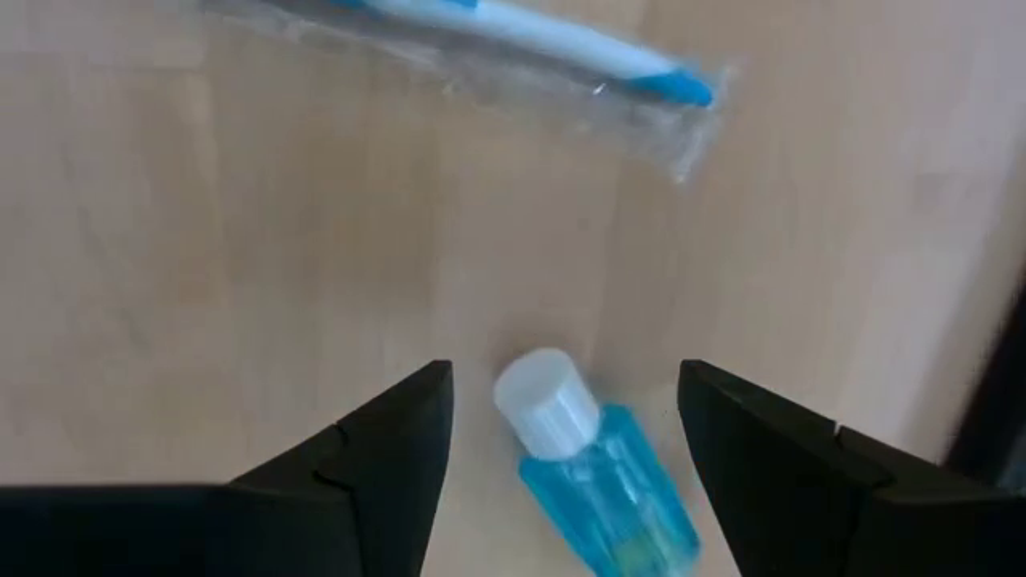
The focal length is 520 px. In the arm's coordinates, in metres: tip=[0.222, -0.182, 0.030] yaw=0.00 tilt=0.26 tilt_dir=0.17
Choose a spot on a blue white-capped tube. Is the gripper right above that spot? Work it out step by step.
Blue white-capped tube: at (585, 465)
Spot straight below the gripper: (524, 323)
Gap right in the image: about 0.013 m
Gap up in the image: about -0.036 m
Image right, in the arm's axes = (cos(yaw), sin(yaw)) = (cos(0.00), sin(0.00)) = (1.000, 0.000)
Image up, in the arm's axes = (-sin(yaw), cos(yaw)) = (0.000, 1.000)
Move = gap right * image right + gap up * image up = 0.013 * (1.000, 0.000) + (-0.036) * (0.000, 1.000) = (0.013, -0.036) m
Target = tip + move = (0.222, -0.182) + (0.013, -0.036) = (0.235, -0.218) m
Distance to move = sqrt(0.013^2 + (-0.036)^2) = 0.038 m
Lined up (within 0.02 m)? 0.038 >= 0.02, so no
